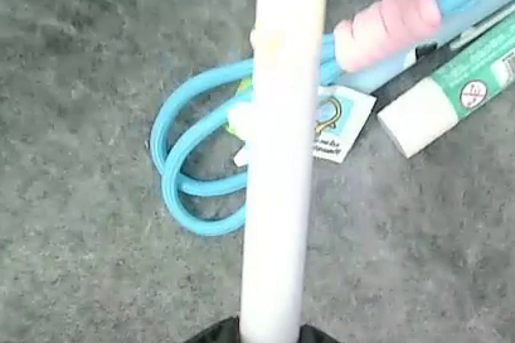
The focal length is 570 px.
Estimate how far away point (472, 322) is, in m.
0.235
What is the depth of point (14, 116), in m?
0.206
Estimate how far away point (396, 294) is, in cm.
23.0
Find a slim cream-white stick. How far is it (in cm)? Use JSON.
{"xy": [285, 139], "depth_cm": 11.4}
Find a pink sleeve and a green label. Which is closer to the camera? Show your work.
Pink sleeve: pixel (385, 23), depth ≈ 16.1 cm
Green label: pixel (491, 68), depth ≈ 19.1 cm
Comparison: 16.1 < 19.1
Closer to the camera: pink sleeve
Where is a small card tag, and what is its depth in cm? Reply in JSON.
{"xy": [330, 124], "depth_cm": 20.3}
